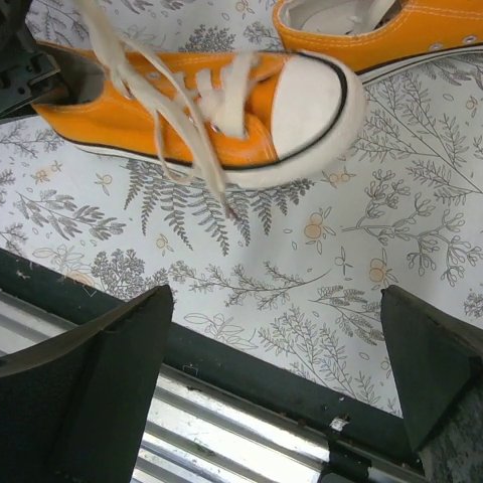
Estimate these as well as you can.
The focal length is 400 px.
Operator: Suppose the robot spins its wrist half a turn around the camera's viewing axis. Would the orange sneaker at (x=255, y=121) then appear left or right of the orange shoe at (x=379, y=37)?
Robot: Right
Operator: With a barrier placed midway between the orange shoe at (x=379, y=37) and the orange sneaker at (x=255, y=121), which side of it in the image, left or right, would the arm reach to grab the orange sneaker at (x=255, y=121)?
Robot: Left
